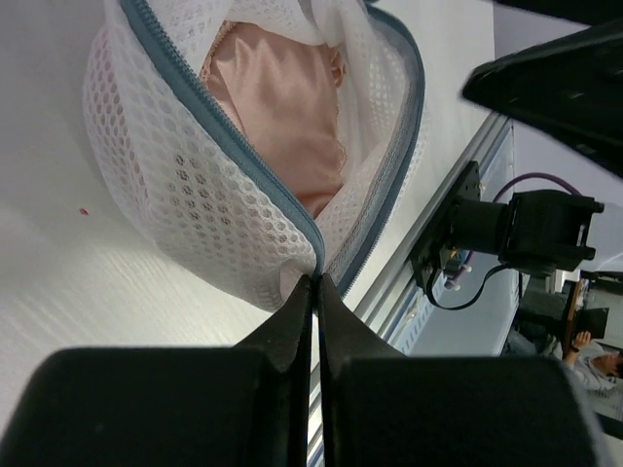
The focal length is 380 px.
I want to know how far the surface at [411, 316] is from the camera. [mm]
440mm.

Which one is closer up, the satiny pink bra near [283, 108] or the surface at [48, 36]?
The surface at [48, 36].

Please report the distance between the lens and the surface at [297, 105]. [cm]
22.6cm.

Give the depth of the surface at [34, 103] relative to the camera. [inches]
5.5in.

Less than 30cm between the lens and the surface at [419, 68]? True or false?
True.

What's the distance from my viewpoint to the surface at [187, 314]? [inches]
8.2in.

